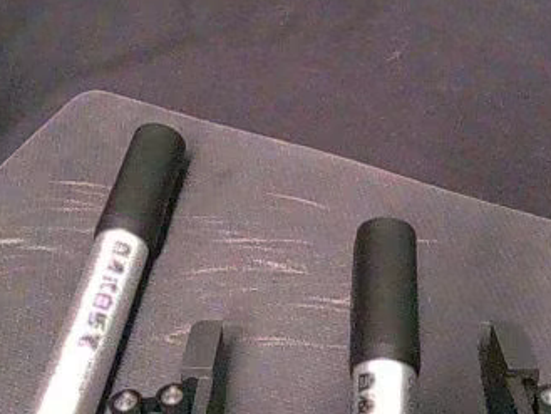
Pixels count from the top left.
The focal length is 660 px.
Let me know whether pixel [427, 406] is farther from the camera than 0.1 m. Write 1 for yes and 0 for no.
1
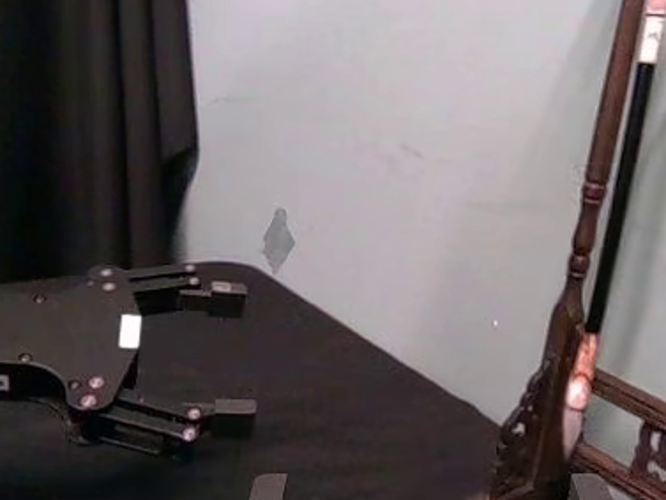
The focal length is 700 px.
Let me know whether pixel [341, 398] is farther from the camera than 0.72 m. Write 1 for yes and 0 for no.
0
